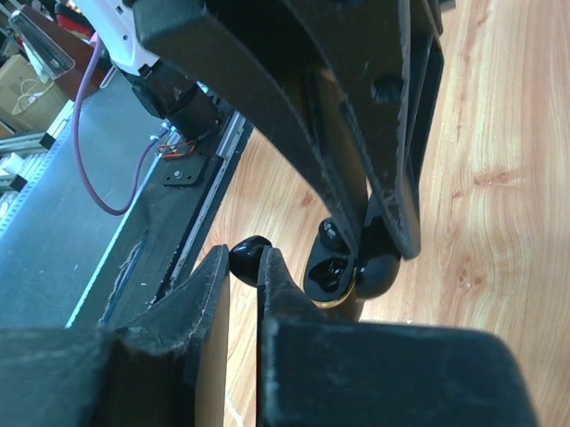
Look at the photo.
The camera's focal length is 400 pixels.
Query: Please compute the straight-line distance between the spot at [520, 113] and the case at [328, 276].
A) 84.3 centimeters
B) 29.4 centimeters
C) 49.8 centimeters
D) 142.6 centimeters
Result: B
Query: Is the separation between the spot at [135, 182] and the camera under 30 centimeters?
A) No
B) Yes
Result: A
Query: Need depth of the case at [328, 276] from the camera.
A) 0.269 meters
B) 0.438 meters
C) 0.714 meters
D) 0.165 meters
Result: D
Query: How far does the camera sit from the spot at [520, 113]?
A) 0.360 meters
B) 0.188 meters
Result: A
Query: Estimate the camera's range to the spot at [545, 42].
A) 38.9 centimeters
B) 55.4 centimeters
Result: A
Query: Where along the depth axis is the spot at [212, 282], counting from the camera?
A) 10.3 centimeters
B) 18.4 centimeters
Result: A
